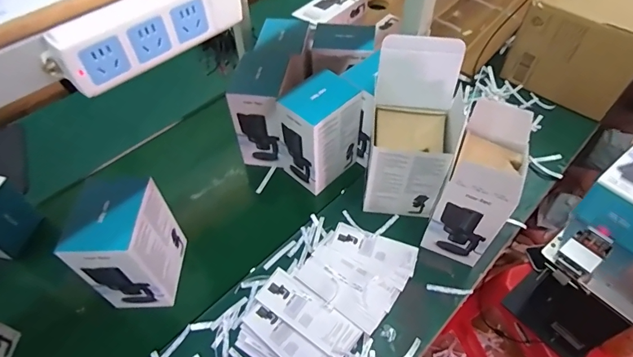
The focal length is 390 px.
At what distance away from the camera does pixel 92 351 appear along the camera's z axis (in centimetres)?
104.6

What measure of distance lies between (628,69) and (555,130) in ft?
0.683

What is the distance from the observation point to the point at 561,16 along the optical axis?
3.234 ft

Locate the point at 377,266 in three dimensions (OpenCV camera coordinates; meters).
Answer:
(0.127, 0.181, 0.810)

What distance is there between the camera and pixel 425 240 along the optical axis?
82.7 cm

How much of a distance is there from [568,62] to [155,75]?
120.7 cm

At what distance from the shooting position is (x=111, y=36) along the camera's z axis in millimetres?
318

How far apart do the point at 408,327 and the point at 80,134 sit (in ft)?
3.560

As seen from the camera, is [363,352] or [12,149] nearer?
[363,352]

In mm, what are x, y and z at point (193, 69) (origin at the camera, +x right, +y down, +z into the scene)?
(-407, -360, 1294)

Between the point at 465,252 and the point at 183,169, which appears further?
the point at 183,169

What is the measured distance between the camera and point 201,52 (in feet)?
4.308

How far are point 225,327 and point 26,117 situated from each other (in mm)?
928

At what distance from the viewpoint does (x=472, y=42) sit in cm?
128.9

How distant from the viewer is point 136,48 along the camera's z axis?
33.8cm

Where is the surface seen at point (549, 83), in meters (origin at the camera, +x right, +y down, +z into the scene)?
(0.661, -0.268, 1.113)

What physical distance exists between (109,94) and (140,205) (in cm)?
74.0

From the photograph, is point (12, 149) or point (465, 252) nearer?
point (465, 252)

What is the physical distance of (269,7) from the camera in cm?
165.6

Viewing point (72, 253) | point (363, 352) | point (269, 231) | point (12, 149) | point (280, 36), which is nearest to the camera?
point (72, 253)

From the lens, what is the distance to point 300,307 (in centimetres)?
74.3

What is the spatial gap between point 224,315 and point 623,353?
3.026ft

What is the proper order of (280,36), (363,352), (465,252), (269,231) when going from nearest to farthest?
(363,352) < (465,252) < (280,36) < (269,231)
